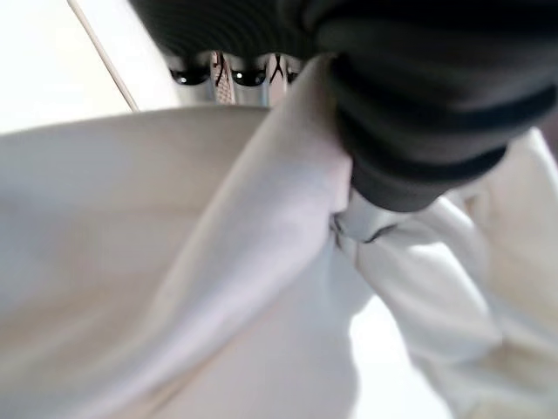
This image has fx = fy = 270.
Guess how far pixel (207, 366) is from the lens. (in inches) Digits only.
3.1
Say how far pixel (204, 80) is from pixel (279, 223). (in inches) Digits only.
3.1
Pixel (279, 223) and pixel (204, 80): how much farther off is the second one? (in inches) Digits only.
1.6
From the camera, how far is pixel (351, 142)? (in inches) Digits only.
2.5
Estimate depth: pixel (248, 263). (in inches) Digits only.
2.8
